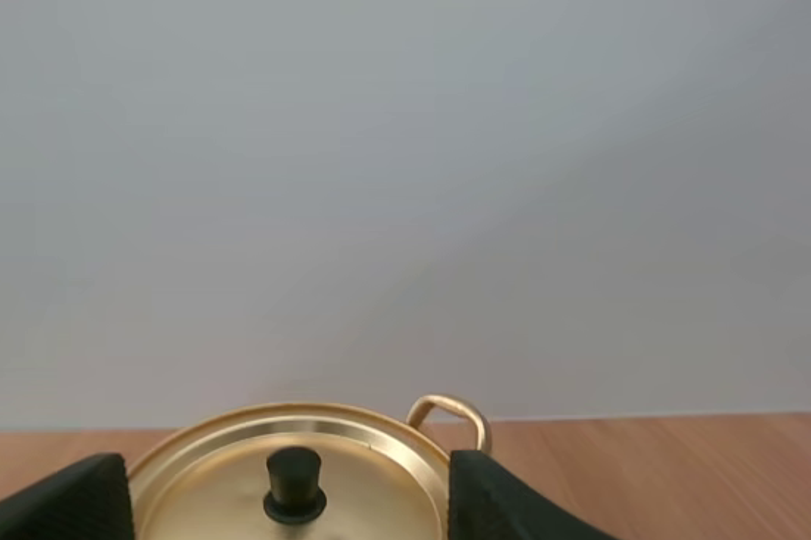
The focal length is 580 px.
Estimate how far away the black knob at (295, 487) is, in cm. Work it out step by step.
Physical size ~ 3.2 cm
Edges: (295, 446), (295, 526)
Size in the image = 526 - 446 = 80 px
Depth = focal length * physical size / size in the image = 580 * 3.2 / 80 = 23.2 cm
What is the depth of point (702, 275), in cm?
41.0
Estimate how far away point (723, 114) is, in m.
0.37
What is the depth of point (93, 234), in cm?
39.0
